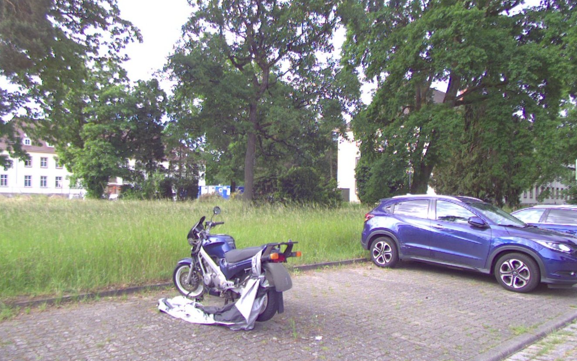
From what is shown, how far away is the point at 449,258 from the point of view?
8629 millimetres

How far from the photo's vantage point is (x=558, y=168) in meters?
54.1

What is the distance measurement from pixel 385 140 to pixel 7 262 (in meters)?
34.2

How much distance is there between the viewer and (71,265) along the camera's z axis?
6.15 meters

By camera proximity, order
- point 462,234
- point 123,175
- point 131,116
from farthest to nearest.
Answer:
1. point 131,116
2. point 123,175
3. point 462,234

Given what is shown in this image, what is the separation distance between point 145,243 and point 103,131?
1672 inches

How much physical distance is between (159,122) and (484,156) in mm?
36048

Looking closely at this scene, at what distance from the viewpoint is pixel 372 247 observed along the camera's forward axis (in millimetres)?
9859

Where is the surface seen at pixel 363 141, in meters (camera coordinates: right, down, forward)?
(5.76, -2.92, 34.49)

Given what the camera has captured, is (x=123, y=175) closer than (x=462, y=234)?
No

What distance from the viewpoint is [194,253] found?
18.8 feet

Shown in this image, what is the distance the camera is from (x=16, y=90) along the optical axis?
24.3m

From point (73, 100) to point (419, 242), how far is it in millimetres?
48994

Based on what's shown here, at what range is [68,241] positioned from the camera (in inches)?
256

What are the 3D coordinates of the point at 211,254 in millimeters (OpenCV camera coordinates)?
(-1019, 944, 5614)

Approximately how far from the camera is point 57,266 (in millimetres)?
5947

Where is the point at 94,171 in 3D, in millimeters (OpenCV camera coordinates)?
(-20691, -952, 44359)

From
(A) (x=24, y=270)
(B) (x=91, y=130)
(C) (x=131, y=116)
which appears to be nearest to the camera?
(A) (x=24, y=270)

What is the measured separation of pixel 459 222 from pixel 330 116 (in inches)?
574

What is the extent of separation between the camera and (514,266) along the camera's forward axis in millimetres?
7889

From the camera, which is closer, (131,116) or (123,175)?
(123,175)

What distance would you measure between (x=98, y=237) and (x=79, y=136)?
156ft

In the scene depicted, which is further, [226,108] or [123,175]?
[123,175]
